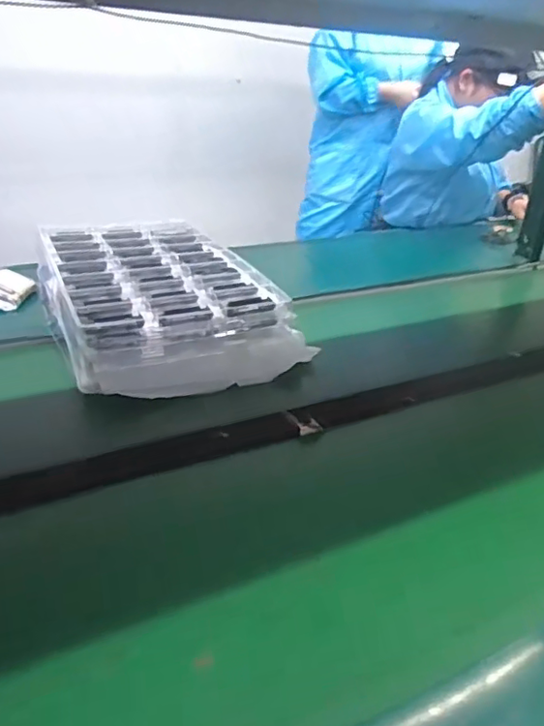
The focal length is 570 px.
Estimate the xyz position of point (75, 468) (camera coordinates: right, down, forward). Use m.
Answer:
(-0.212, 0.114, 0.621)

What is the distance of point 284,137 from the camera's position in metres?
2.53

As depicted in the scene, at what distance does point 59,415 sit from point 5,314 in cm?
21.2

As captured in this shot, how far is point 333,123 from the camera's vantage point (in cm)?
176.5

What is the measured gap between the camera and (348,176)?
182.1 cm

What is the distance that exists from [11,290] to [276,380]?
46.9 centimetres

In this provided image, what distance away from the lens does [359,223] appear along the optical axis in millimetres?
1865

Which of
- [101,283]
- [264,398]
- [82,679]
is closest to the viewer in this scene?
[82,679]

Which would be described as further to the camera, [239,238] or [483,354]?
[239,238]

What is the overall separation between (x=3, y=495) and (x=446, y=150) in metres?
1.21

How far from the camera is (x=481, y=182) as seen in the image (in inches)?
57.63

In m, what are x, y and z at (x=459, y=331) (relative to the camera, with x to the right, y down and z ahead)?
(0.395, -0.066, 1.208)

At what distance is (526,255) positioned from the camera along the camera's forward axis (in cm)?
120.5

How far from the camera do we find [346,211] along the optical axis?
1.86m

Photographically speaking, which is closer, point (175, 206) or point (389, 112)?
point (389, 112)

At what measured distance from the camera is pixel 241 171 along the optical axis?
2604 mm

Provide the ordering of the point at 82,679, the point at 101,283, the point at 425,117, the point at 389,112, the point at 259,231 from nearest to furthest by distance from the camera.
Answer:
the point at 82,679 → the point at 101,283 → the point at 425,117 → the point at 389,112 → the point at 259,231

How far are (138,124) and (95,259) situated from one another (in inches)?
66.85

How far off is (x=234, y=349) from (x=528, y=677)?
1.617 ft

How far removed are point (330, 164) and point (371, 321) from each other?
0.86 meters

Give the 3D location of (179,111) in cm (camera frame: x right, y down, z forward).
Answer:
(-38.5, -104.7, 239.0)

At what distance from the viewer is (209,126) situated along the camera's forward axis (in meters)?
2.45

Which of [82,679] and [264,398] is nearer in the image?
[82,679]
